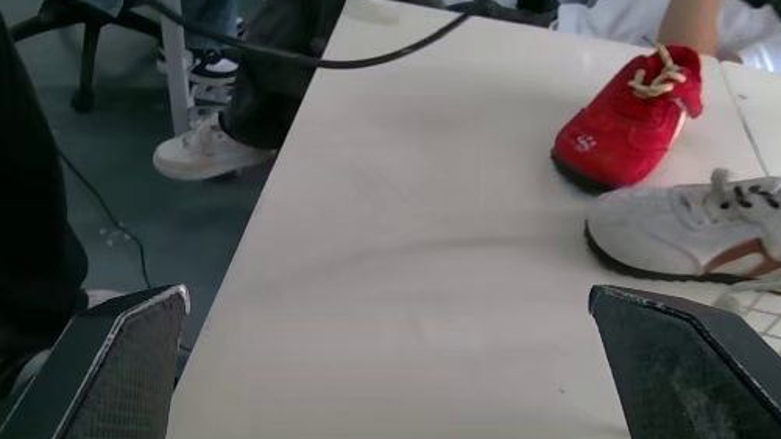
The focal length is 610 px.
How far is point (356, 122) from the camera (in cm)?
47.6
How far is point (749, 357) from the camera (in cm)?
6.9
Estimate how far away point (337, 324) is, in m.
0.346
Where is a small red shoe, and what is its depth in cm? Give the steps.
Pixel: (618, 140)
Edge pixels: (605, 89), (666, 150)
Apparent size = √((666 − 605)² + (150 − 89)²) = 86 px
Physical size ≈ 6.6 cm
Depth = focal length × physical size / apparent size = 610 × 6.6 / 86 = 46.8 cm
